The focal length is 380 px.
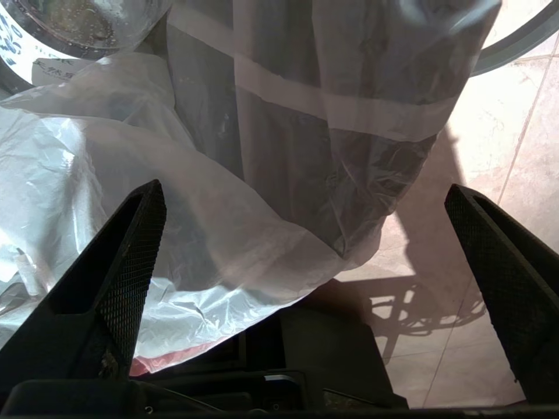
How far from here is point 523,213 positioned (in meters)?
0.522

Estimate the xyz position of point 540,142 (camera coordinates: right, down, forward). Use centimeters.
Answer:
(30.6, -7.9, 43.9)

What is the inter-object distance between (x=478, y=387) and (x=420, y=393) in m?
0.154

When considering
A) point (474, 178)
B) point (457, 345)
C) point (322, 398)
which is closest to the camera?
point (322, 398)

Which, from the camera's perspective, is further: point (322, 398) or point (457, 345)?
point (457, 345)

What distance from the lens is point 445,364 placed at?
0.829 m

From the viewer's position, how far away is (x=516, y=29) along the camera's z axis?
1.121ft

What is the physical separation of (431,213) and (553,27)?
0.805ft

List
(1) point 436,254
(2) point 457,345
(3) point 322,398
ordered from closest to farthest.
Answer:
(3) point 322,398 → (1) point 436,254 → (2) point 457,345

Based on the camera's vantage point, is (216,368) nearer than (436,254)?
Yes

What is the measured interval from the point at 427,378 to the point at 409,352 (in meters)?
0.158

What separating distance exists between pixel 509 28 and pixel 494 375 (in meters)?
0.840

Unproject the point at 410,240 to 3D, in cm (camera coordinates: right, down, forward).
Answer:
(18.7, 4.5, 54.1)

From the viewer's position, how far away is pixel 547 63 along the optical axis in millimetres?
375

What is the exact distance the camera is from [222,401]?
0.375 metres

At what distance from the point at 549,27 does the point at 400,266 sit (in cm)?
35.4

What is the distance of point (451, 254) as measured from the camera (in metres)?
0.570

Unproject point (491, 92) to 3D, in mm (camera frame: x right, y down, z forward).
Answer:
(222, -123, 393)

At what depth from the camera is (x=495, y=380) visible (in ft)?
3.010

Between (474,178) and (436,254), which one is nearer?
(474,178)

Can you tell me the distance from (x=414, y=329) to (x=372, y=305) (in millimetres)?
135

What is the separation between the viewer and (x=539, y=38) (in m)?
0.339

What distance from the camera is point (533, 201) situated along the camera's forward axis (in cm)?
50.5
